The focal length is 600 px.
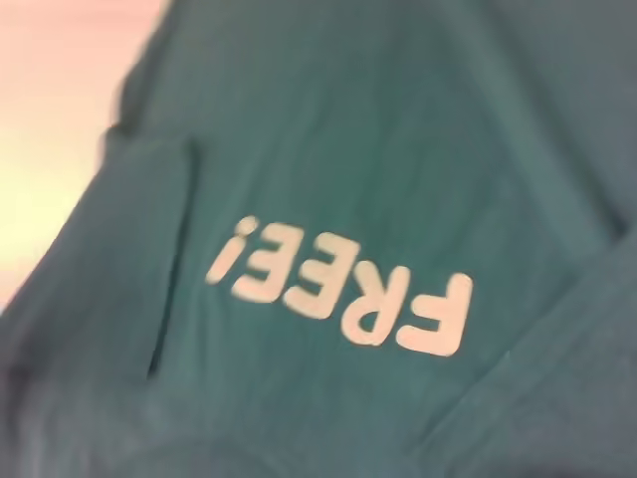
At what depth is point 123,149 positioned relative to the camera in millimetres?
495

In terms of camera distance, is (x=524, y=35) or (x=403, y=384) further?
(x=524, y=35)

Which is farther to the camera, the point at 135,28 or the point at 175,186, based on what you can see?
the point at 135,28

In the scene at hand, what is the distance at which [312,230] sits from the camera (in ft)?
1.290

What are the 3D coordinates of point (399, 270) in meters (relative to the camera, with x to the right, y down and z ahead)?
(0.044, 0.017, 0.354)

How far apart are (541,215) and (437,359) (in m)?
0.097

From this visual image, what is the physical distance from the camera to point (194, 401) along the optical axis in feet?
1.218

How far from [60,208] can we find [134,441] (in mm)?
230

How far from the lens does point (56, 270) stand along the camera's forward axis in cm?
46.9

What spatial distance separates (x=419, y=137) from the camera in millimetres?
388

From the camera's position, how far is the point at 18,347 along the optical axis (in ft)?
1.467

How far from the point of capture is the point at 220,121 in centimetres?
47.4

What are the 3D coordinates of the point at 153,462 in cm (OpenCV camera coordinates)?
(-10.2, 13.2, 36.3)

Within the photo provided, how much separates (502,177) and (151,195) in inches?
10.27

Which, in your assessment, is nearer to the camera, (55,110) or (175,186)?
(175,186)

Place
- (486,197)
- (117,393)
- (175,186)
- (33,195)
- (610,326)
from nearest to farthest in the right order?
(610,326) < (486,197) < (117,393) < (175,186) < (33,195)

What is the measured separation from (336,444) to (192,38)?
14.86 inches

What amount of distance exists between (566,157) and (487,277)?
81 mm

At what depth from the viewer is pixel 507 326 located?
1.032ft

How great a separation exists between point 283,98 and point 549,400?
28.4 cm

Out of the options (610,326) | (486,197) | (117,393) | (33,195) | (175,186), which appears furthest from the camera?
(33,195)

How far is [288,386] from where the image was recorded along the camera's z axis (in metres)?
0.351

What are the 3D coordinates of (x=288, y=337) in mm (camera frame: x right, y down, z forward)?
(-22, 58, 365)
